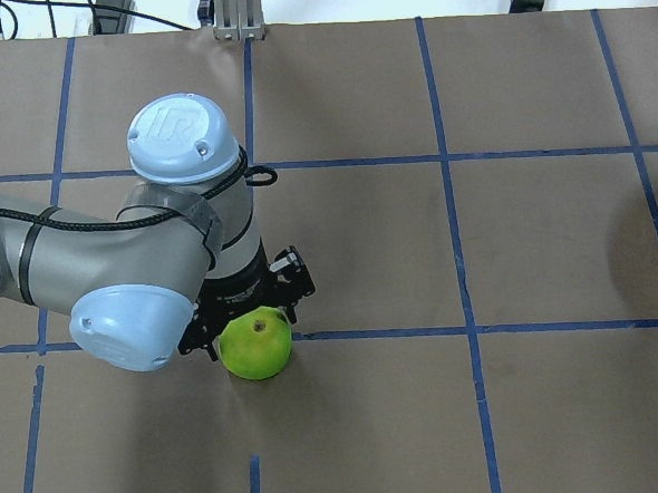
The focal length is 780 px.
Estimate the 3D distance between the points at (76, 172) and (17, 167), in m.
0.08
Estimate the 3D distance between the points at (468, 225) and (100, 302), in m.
0.57
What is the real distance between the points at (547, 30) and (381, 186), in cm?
34.2
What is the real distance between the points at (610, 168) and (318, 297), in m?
0.40
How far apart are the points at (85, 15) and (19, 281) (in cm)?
80.5
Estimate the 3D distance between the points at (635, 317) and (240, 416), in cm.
45.4
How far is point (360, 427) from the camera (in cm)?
83.3
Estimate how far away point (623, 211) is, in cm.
92.7
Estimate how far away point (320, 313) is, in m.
0.89
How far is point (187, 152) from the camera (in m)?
0.53
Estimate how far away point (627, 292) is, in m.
0.88
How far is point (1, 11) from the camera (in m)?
1.18
